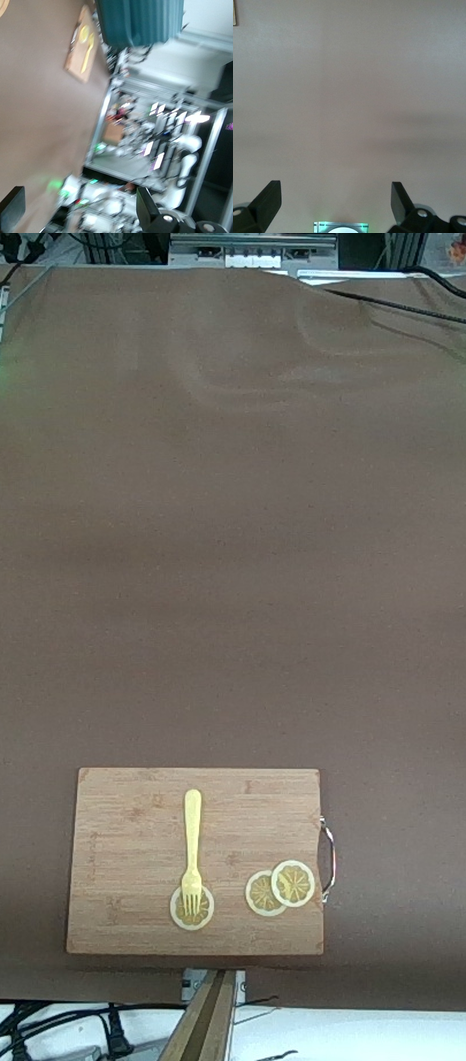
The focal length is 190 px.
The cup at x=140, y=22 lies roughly 15.6cm from the fingertips.
